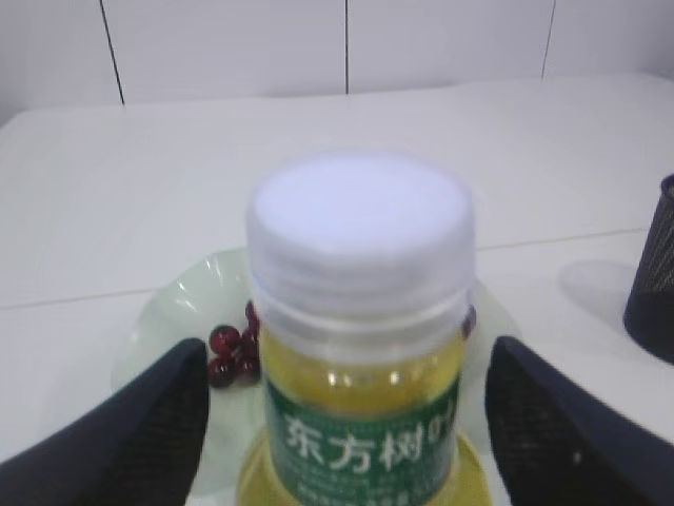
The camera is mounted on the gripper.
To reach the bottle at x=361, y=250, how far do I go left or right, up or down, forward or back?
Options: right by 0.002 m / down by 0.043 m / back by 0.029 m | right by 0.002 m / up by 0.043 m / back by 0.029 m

right by 0.002 m / up by 0.043 m / back by 0.029 m

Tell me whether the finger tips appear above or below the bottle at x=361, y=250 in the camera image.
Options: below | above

below

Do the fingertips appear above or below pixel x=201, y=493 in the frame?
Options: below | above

above

